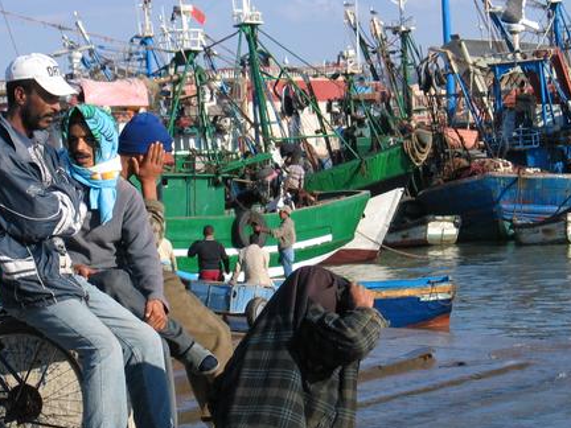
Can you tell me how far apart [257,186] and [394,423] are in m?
18.6

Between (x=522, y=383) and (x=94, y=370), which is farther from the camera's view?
(x=522, y=383)

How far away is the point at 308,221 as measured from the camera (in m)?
29.4

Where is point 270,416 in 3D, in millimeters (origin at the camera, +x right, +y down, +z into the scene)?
(-50, 671, 4601)

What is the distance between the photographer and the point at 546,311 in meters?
21.0

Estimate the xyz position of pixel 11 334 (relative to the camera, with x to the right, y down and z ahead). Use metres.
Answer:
(-1.03, 0.45, 5.23)

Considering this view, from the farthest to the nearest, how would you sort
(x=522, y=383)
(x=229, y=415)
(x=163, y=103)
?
(x=163, y=103) → (x=522, y=383) → (x=229, y=415)

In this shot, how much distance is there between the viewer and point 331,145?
44.3 metres

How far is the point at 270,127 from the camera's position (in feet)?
114

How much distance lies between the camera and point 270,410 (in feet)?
15.1

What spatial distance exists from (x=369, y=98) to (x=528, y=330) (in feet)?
106

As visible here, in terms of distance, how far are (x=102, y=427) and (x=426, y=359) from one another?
930 cm

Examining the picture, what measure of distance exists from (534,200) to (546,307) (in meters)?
16.5

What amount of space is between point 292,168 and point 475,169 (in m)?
8.94

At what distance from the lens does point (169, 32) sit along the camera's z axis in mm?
32842

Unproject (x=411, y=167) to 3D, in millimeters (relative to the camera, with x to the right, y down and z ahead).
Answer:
(3512, -1305, 38830)

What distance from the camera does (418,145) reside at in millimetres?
38375

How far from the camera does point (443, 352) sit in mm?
14966

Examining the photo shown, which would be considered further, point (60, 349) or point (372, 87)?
point (372, 87)

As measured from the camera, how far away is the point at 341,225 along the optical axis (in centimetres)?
3037

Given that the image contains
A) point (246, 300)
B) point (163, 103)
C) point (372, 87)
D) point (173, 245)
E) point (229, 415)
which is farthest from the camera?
point (372, 87)

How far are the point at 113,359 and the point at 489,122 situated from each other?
4149 cm

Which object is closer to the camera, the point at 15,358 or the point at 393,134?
the point at 15,358
